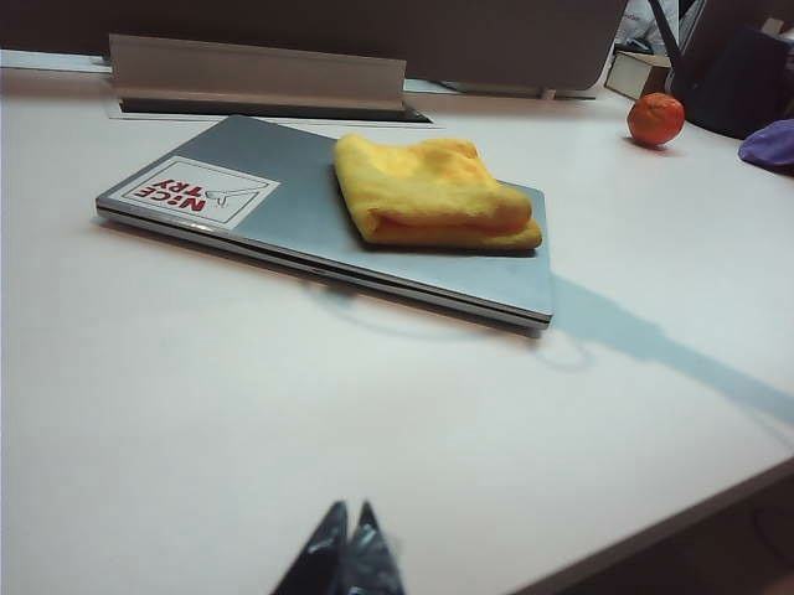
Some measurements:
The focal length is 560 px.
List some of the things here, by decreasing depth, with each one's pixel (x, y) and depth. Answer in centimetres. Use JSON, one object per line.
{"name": "cardboard box", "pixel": [633, 76], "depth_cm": 114.9}
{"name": "computer monitor", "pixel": [547, 44], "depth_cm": 90.8}
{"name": "orange fruit", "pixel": [654, 118], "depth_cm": 82.8}
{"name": "gray laptop", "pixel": [246, 186], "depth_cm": 44.7}
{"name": "yellow cloth", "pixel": [439, 192], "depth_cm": 44.0}

